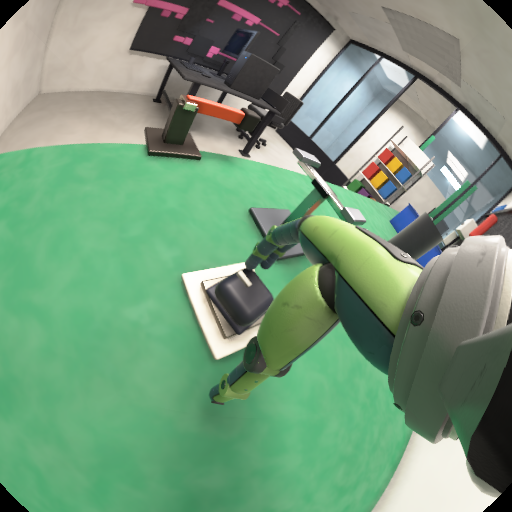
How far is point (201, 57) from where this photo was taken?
2.023 m

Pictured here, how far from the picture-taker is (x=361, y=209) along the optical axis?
854mm

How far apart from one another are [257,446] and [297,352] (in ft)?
0.582

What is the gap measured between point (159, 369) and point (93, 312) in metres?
0.086

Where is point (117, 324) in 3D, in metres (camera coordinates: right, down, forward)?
(-0.135, 0.067, 0.162)

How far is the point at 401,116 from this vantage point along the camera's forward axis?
3.605 m

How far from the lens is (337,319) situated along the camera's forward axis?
78mm

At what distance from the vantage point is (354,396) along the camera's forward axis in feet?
0.844

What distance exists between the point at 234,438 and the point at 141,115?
9.621ft

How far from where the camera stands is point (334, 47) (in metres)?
2.415

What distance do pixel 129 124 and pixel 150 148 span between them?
2204 millimetres

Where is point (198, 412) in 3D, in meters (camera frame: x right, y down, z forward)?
(-0.056, 0.152, 0.155)

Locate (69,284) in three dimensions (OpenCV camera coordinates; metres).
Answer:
(-0.191, 0.029, 0.149)

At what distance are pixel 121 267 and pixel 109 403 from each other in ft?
0.467

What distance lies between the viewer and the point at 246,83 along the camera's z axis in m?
1.646

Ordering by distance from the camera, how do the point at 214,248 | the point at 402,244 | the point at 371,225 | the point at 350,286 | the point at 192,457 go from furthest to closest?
the point at 371,225 → the point at 402,244 → the point at 214,248 → the point at 192,457 → the point at 350,286

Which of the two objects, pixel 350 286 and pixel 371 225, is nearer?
pixel 350 286

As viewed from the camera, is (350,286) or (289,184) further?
(289,184)

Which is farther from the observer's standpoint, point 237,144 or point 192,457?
point 237,144

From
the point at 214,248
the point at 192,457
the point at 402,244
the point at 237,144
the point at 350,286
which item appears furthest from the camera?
the point at 237,144

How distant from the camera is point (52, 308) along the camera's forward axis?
126 millimetres

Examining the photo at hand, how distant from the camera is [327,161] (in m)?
3.397

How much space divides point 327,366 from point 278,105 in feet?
8.717
